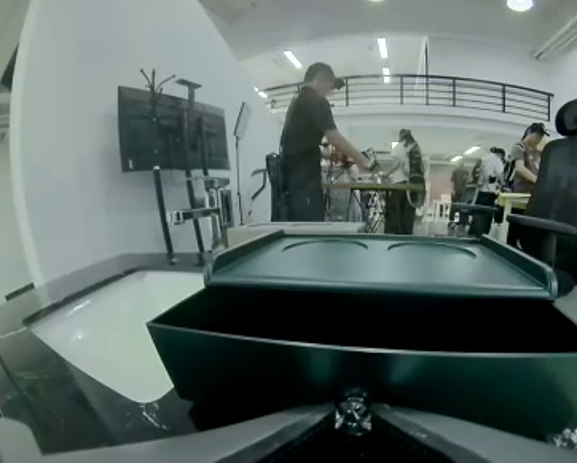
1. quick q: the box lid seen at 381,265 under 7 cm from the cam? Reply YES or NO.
NO
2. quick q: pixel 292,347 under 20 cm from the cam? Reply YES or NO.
YES
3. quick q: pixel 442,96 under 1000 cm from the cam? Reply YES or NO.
YES
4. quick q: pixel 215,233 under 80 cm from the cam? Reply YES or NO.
YES
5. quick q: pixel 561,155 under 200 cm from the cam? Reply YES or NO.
YES
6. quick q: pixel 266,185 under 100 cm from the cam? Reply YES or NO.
NO
